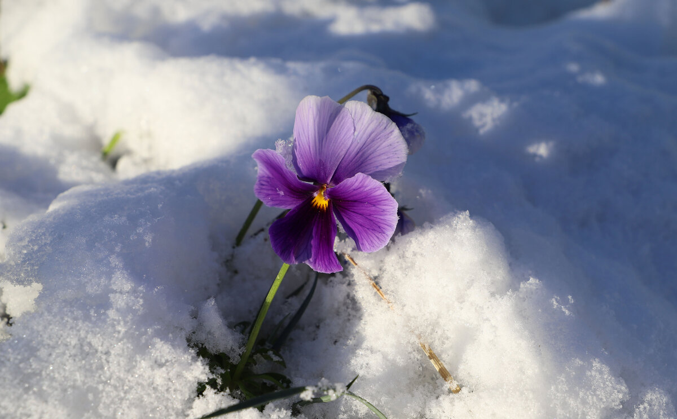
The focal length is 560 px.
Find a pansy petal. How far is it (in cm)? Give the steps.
Position in the image: (320, 137)
Opposite edges: (314, 181), (326, 97)
Apparent span = sqrt((326 - 314)**2 + (181 - 97)**2) = 85 px
Actual span ~ 2.4 cm
Distance from the camera = focal length * actual span / apparent span = 560 * 2.4 / 85 = 15.8 cm
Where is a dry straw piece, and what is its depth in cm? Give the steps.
Position in the image: (420, 340)
Opposite edges: (346, 253), (458, 391)
Apparent span = sqrt((458 - 346)**2 + (391 - 253)**2) = 178 px
Actual span ~ 5.6 cm
Distance from the camera = focal length * actual span / apparent span = 560 * 5.6 / 178 = 17.6 cm
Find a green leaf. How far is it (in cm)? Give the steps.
Position in the image: (295, 317)
Opposite edges: (275, 350), (319, 273)
Apparent span = sqrt((319 - 275)**2 + (350 - 273)**2) = 89 px
Actual span ~ 2.9 cm
Distance from the camera = focal length * actual span / apparent span = 560 * 2.9 / 89 = 18.2 cm
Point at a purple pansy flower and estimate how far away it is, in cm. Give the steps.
Position in the image: (332, 181)
Opposite edges: (299, 263), (363, 103)
Apparent span = sqrt((363 - 299)**2 + (263 - 103)**2) = 172 px
Actual span ~ 4.8 cm
Distance from the camera = focal length * actual span / apparent span = 560 * 4.8 / 172 = 15.6 cm
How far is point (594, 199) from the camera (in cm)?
24.9
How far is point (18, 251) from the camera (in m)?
0.176
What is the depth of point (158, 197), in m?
0.199
